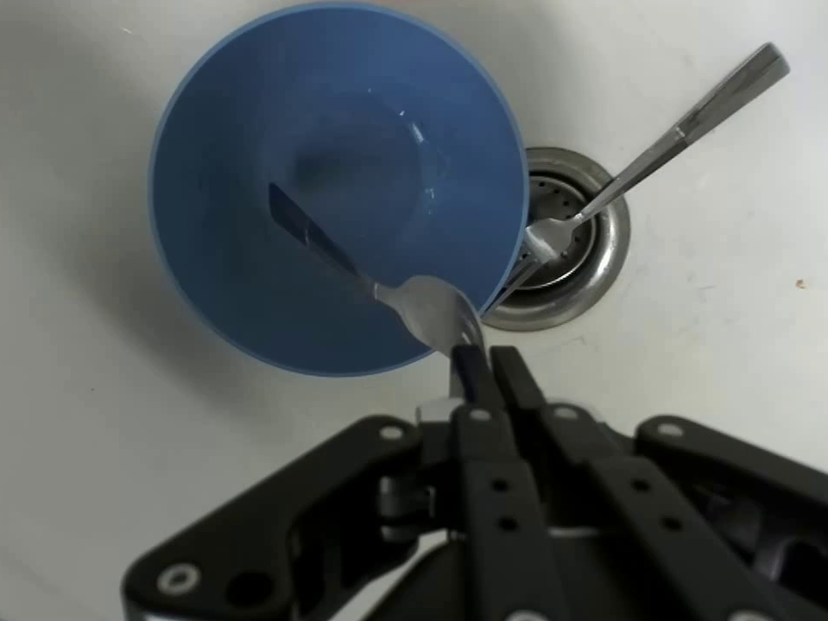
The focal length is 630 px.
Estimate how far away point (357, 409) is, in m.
0.40
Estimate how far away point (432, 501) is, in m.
0.12
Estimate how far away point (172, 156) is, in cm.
27.8
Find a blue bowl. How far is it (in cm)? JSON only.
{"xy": [223, 173], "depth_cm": 32.0}
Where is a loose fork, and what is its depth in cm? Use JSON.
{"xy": [636, 173], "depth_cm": 34.7}
